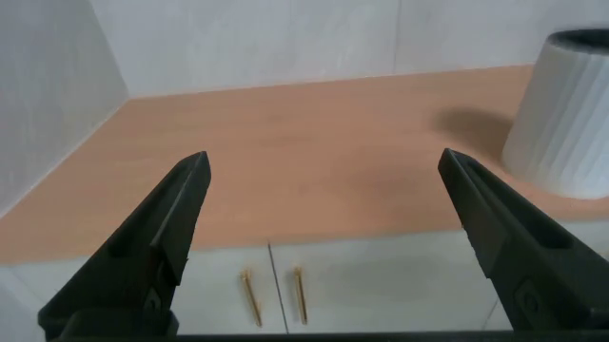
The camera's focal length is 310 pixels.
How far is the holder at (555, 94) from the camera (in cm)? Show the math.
True size ≈ 22.1 cm
Endpoints: (555, 32), (555, 193)
Apparent size = 193 − 32 = 161 px
Depth = focal length × true size ÷ apparent size = 310 × 22.1 ÷ 161 = 42.6 cm
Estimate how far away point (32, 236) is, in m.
0.451
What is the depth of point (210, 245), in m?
0.414
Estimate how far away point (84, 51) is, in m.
0.724
